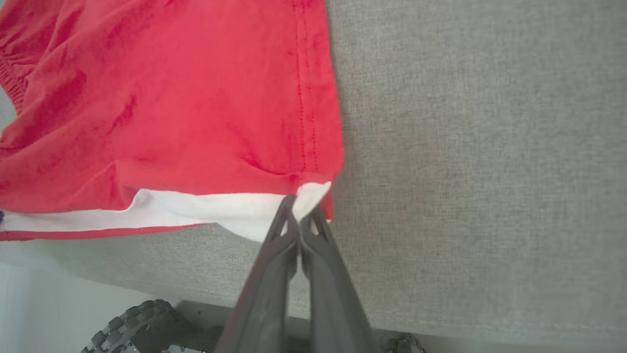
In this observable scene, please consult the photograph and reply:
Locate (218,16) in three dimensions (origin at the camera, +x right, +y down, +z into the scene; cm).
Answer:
(-6.3, -10.6, 17.8)

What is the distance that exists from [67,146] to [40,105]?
4.9cm

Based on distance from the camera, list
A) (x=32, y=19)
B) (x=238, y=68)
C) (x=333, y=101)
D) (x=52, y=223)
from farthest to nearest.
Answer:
(x=32, y=19) → (x=52, y=223) → (x=238, y=68) → (x=333, y=101)

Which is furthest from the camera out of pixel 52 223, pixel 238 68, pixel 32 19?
pixel 32 19

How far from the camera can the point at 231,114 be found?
0.171 meters

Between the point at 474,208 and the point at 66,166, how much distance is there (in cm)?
29.9

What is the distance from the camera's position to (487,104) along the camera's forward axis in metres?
0.149

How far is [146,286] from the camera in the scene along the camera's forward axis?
0.212 m

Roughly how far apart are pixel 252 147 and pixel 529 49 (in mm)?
166

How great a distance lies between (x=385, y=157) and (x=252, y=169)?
0.081 metres

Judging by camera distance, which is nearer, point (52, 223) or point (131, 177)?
point (131, 177)

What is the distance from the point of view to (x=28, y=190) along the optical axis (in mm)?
202

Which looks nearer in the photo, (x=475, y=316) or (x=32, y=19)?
(x=475, y=316)

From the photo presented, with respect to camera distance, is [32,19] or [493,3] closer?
[493,3]

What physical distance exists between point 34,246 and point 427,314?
1.198 feet

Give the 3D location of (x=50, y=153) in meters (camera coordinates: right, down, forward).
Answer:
(-0.215, -0.020, 0.203)

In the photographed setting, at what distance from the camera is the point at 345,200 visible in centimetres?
16.5

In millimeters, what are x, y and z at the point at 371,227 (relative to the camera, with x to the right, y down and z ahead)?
(37, 32, 161)

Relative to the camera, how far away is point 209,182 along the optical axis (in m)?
0.160

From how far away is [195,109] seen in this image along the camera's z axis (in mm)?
181

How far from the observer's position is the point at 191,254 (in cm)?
19.5

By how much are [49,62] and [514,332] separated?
1.289ft

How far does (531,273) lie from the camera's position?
5.36 inches
